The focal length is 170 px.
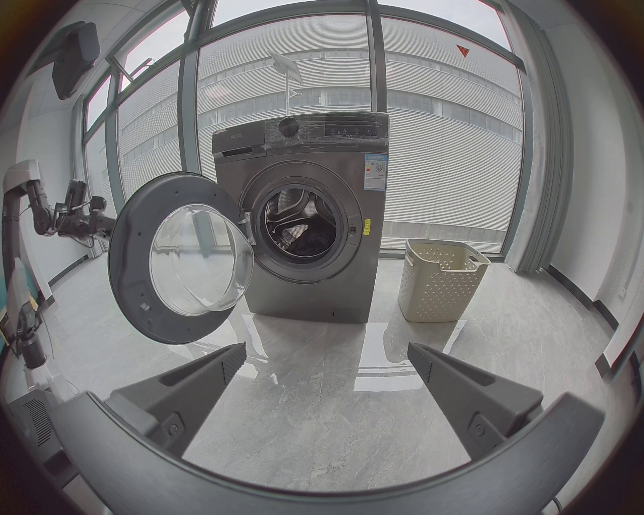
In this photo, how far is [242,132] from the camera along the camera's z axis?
45.5 centimetres

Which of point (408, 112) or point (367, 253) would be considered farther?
point (408, 112)

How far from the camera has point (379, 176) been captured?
48.4cm

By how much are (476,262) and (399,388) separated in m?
0.68

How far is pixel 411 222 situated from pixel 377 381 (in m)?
1.14

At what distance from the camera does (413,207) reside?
47.59 inches

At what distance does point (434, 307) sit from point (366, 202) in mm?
590

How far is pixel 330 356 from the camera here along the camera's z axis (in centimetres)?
64.3

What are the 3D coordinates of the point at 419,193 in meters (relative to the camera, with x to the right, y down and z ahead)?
(0.714, -0.473, 1.153)

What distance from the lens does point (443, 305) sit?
2.286 ft

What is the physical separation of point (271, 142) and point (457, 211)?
1.44 meters

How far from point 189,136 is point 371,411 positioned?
2007 millimetres

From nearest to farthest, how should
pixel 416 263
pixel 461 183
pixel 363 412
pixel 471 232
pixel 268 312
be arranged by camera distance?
pixel 363 412 < pixel 416 263 < pixel 268 312 < pixel 461 183 < pixel 471 232

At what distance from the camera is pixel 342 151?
46.0cm

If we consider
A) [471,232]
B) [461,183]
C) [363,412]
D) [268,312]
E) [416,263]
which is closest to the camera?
[363,412]

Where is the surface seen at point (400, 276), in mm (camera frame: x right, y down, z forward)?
(533, 132, 1138)

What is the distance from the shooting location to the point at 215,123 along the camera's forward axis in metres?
1.04

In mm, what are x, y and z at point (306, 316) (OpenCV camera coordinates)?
(-75, 275, 789)

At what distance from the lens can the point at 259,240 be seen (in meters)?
0.64

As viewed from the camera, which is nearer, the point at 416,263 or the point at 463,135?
the point at 416,263

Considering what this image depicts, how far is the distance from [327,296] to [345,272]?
14.4 cm

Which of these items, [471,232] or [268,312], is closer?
[268,312]

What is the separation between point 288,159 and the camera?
1.604 feet
